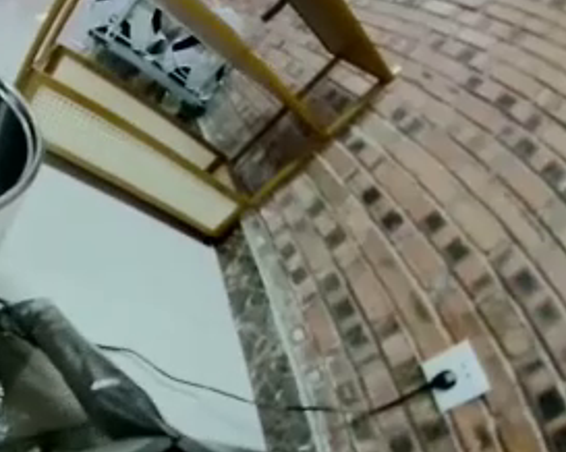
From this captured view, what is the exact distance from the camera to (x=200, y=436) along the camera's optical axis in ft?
1.460

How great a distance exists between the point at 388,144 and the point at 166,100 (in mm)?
1193

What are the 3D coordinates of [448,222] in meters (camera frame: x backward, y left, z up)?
(-0.619, -0.319, 0.013)

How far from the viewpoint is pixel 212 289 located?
80.0cm

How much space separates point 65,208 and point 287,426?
650mm

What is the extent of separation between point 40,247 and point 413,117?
33.52 inches

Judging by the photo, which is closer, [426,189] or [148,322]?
[148,322]

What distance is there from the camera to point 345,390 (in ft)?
1.860

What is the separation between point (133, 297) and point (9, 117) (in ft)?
1.411

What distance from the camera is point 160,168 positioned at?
706mm

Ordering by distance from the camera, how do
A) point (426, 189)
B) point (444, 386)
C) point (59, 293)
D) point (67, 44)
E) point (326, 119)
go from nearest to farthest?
1. point (59, 293)
2. point (444, 386)
3. point (426, 189)
4. point (326, 119)
5. point (67, 44)

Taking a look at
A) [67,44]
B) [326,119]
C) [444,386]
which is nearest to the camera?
[444,386]

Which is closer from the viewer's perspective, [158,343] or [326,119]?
[158,343]

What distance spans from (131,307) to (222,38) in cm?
55.1

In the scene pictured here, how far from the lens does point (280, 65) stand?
1250 mm

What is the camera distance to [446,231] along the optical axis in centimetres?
61.4

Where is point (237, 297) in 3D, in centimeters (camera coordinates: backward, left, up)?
(-81.1, 11.5, -18.7)

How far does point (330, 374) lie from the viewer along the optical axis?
0.600m

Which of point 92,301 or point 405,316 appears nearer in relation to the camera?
point 92,301

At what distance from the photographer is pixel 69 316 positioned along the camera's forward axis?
0.388 metres

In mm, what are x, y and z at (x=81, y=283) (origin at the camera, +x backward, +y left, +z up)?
(-453, 340, -90)

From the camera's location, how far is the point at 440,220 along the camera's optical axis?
2.067 ft

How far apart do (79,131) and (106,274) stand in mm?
320
